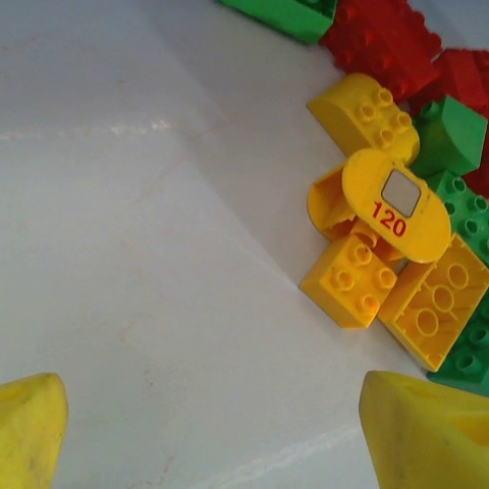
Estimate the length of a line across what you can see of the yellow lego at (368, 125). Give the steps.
True span ≈ 3.6 cm
Endpoints: (340, 148), (396, 103)
Span in the image = √((396 - 340)² + (148 - 103)²) = 72 px
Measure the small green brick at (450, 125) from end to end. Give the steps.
True span ≈ 3.8 cm
Endpoints: (447, 169), (452, 97)
Span in the image = √((452 - 447)² + (169 - 97)²) = 72 px
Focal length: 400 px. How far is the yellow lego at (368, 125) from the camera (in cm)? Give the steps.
Distance = focal length × true span / span in the image = 400 × 3.6 / 72 = 20.0 cm
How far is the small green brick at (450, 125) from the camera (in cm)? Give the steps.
Distance = focal length × true span / span in the image = 400 × 3.8 / 72 = 21.1 cm
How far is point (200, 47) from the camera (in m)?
0.208
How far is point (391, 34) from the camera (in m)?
0.208
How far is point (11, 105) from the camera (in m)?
0.174
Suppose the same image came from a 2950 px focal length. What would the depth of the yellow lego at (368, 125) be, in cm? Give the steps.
Distance = focal length × true span / span in the image = 2950 × 3.6 / 72 = 147.5 cm
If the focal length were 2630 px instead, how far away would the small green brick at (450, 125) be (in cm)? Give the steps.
Distance = focal length × true span / span in the image = 2630 × 3.8 / 72 = 138.8 cm
